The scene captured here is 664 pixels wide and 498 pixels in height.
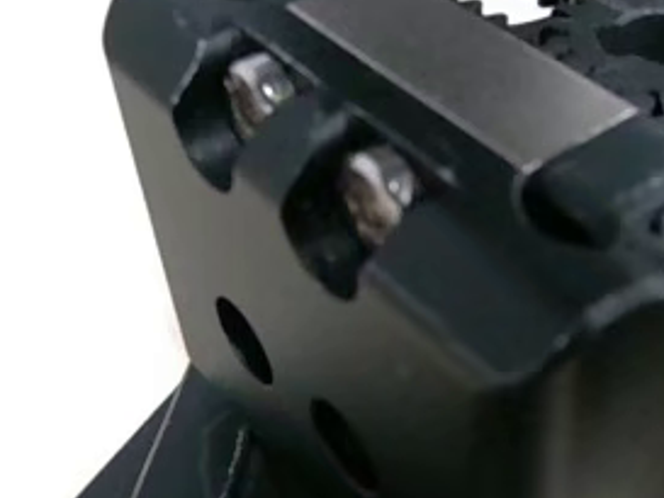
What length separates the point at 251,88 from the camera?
2.37 inches

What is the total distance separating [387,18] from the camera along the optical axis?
60 mm

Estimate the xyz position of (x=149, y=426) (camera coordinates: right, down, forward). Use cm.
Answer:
(-1.3, 1.3, 7.4)

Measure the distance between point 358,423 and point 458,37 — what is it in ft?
0.08

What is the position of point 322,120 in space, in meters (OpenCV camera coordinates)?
(-0.001, -0.008, 0.057)

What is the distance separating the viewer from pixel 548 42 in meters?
0.07

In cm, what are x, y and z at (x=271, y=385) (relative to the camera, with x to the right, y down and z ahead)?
(-0.4, 0.9, 6.5)

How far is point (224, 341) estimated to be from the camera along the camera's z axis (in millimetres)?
67

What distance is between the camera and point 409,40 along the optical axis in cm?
5.8

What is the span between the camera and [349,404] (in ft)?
0.19

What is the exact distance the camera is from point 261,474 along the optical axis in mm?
69

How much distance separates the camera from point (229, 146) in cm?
6.2

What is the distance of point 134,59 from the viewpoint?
65 mm
